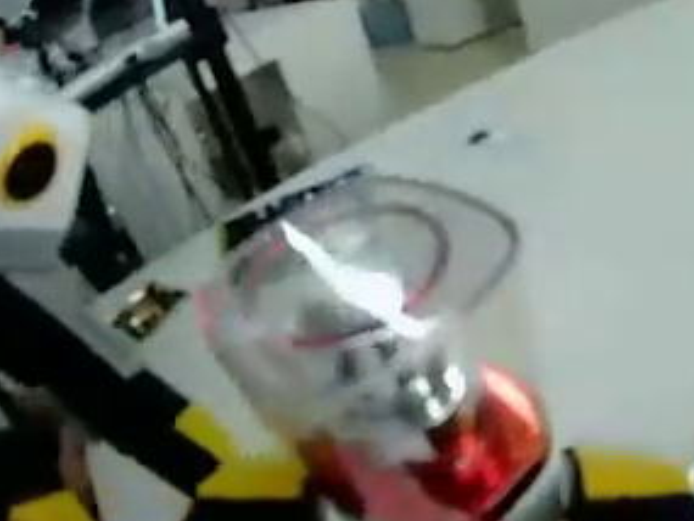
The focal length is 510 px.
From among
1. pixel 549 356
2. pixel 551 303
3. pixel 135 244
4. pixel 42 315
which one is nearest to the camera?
pixel 42 315

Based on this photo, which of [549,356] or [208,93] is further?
[208,93]

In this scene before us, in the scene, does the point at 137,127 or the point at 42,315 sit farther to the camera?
the point at 137,127

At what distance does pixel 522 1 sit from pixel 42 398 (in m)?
3.03

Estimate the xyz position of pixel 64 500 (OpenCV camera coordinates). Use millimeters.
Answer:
(-73, 59, 102)

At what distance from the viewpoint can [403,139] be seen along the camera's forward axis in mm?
507

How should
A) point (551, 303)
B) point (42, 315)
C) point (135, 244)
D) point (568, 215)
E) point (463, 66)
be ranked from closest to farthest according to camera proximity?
point (42, 315)
point (551, 303)
point (568, 215)
point (135, 244)
point (463, 66)

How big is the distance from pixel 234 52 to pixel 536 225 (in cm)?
164.3

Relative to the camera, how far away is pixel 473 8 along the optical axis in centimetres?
322.8

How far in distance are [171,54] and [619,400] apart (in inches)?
20.91

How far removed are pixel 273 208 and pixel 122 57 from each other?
224 mm

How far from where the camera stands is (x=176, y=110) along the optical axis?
1.66m

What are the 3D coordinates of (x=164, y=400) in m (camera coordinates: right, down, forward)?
(-0.066, 0.049, 0.168)

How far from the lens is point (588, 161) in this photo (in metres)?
0.36

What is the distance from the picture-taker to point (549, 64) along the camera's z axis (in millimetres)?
571

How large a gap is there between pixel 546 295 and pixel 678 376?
0.09m

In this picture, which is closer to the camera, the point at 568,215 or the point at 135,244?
the point at 568,215

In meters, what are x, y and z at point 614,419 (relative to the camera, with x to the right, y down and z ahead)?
(0.113, 0.072, 0.191)

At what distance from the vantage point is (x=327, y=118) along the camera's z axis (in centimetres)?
196.2

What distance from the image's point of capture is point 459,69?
291.7 cm

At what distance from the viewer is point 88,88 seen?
0.45 m

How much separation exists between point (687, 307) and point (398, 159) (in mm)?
309

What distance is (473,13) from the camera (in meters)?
3.25
